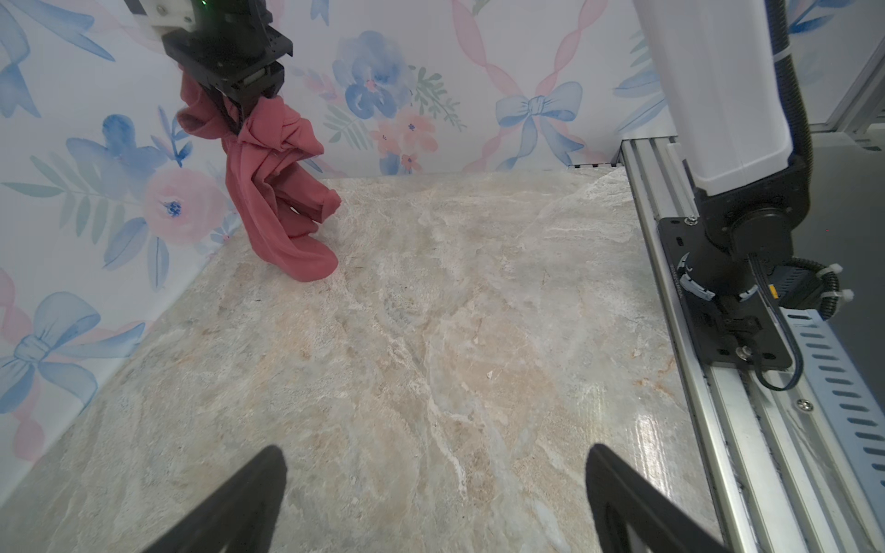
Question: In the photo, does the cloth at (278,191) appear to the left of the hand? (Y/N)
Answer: Y.

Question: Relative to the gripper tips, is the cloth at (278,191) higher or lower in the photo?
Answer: Higher.

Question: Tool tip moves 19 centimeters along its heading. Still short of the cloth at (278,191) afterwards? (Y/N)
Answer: Y.

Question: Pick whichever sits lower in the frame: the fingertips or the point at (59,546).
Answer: The point at (59,546).

